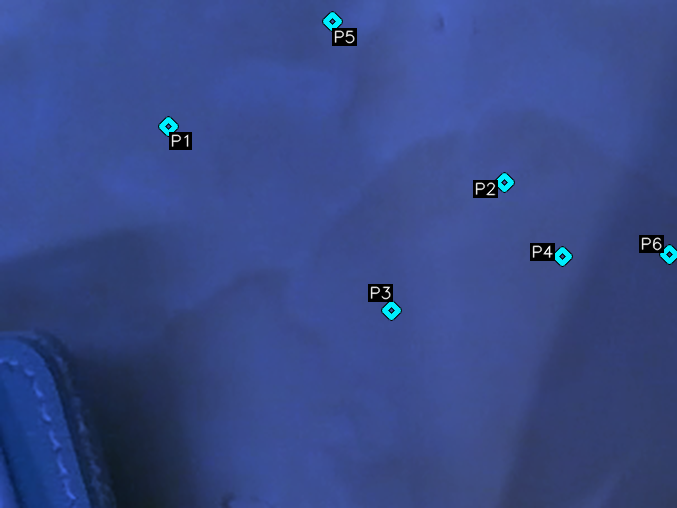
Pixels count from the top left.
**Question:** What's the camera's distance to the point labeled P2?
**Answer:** Around 8.3 cm

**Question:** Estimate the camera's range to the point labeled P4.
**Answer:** Around 8.0 cm

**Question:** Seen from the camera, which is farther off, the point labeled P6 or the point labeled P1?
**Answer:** The point labeled P1

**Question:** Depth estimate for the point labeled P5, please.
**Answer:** Around 9.0 cm

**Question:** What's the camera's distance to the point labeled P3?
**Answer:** Around 9.0 cm

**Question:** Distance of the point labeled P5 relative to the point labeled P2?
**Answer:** Around 2.4 cm

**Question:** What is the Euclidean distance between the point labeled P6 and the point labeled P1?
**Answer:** Around 5.6 cm

